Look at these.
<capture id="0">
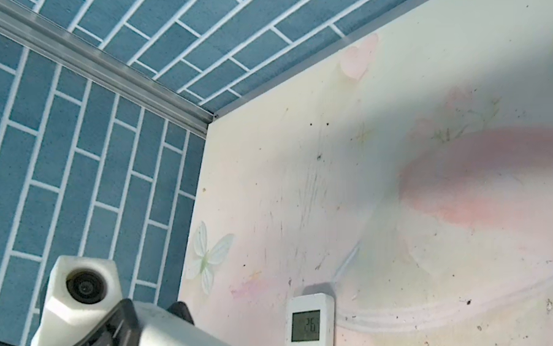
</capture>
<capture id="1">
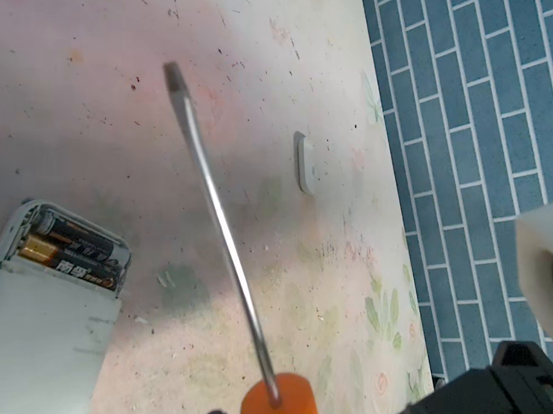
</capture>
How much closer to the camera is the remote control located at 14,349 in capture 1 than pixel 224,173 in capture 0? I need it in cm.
47.0 cm

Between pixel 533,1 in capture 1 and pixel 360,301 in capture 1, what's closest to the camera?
pixel 360,301 in capture 1

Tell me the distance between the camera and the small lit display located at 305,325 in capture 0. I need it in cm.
37.8 cm

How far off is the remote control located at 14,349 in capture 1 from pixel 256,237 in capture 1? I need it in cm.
17.4 cm

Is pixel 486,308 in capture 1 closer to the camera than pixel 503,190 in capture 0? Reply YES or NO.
NO

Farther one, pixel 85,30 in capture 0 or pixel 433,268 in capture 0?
pixel 85,30 in capture 0

